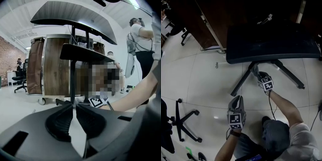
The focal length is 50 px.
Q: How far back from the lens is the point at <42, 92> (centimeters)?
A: approx. 51 cm
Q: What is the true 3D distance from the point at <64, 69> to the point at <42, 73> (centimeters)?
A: approx. 30 cm
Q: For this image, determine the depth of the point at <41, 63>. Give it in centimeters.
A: approx. 51 cm
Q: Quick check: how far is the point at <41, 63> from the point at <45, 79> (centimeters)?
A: approx. 25 cm
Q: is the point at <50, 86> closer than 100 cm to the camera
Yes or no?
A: yes
